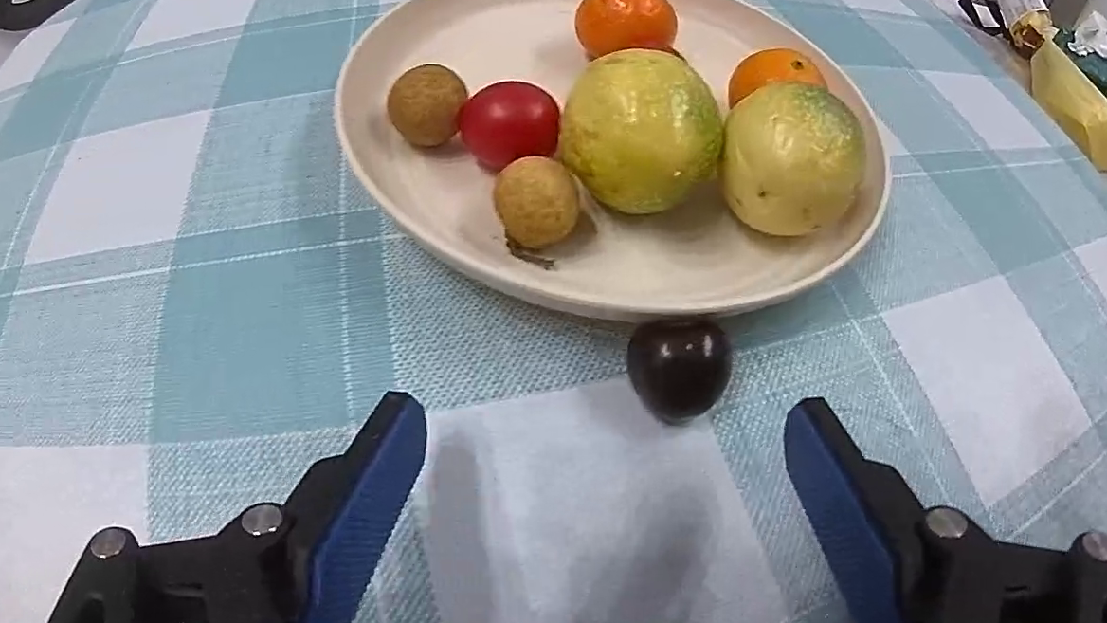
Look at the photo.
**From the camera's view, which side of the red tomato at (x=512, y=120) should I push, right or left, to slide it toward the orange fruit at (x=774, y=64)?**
left

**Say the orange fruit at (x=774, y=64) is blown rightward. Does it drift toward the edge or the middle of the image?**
the edge

